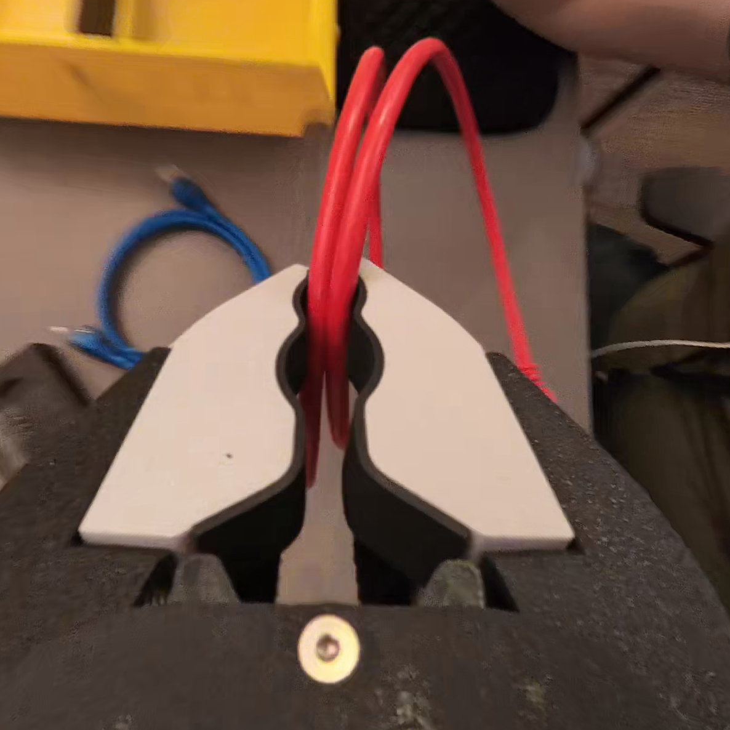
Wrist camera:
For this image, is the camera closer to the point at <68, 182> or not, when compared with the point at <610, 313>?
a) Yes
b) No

a

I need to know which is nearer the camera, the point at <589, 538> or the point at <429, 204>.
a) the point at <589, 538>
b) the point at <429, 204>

a

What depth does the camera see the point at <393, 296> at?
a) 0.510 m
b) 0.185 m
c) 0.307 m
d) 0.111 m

d

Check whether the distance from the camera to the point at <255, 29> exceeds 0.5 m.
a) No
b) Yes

a

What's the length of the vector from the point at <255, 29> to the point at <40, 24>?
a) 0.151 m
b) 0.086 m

a

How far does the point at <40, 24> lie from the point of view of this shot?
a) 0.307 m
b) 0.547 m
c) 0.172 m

a

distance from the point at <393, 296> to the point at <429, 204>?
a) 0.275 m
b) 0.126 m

a

